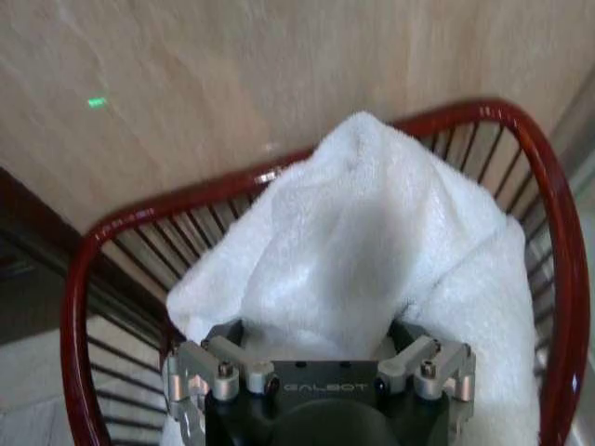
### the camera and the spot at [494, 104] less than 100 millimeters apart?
No

